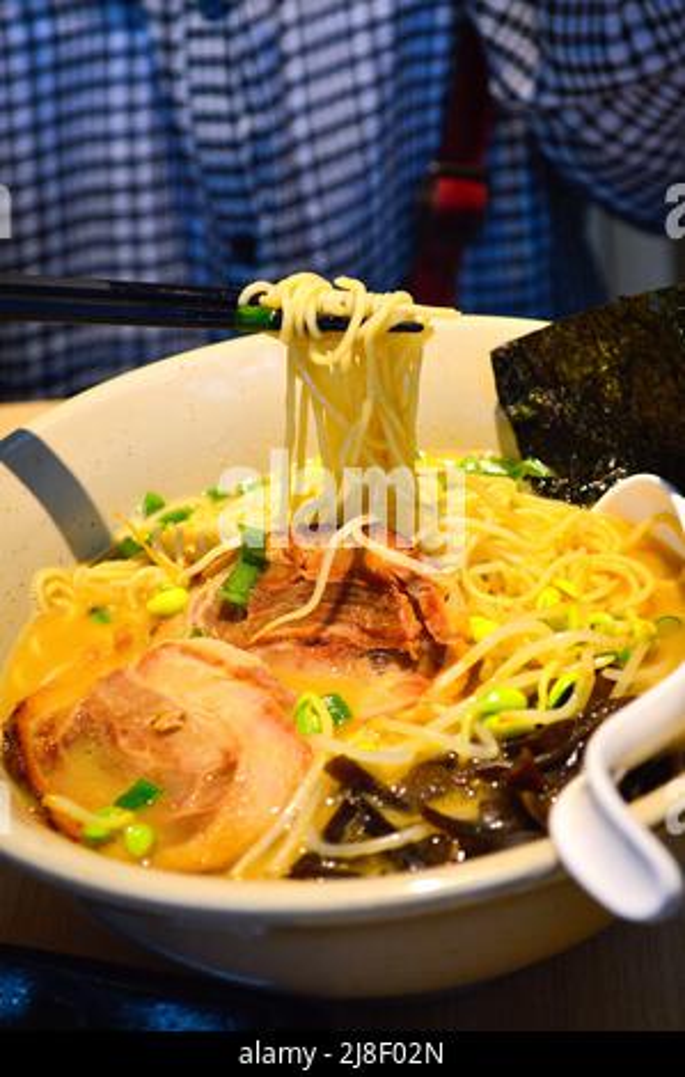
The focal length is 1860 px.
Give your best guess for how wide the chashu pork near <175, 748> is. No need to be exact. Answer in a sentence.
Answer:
I'd say 80 millimeters.
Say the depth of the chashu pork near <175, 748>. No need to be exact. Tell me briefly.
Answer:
501 millimeters, roughly.
